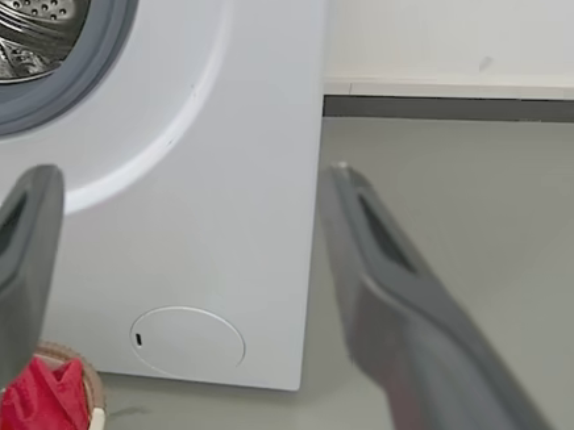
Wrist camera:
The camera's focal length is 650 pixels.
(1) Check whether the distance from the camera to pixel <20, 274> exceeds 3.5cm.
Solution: Yep
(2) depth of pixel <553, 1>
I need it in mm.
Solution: Its depth is about 1053mm.
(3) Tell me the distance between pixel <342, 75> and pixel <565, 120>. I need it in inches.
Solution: Around 15.3in, point to point.
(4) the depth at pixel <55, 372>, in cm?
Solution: Approximately 55.6cm.
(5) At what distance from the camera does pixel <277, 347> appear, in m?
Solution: Looks like 0.655m.
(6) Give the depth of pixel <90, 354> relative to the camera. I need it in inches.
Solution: Approximately 26.4in.
